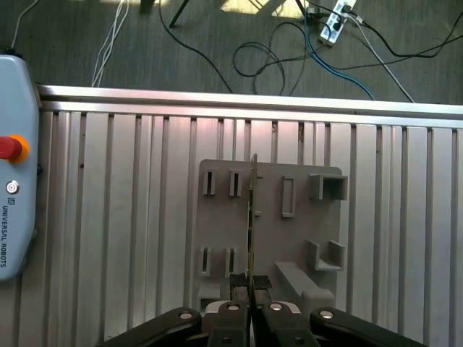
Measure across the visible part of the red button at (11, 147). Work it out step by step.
Real size: about 2.7 cm
Endpoints: (11, 137), (11, 159)
Apparent size = 159 - 137 = 22 px
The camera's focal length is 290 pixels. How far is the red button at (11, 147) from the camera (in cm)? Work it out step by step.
Distance from the camera = focal length * real size / apparent size = 290 * 2.7 / 22 = 35.6 cm
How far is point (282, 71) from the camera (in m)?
1.272
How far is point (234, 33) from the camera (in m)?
1.268
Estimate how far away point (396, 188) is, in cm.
42.7
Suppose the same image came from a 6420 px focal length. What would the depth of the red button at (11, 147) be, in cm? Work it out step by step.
Distance from the camera = focal length * real size / apparent size = 6420 * 2.7 / 22 = 787.9 cm
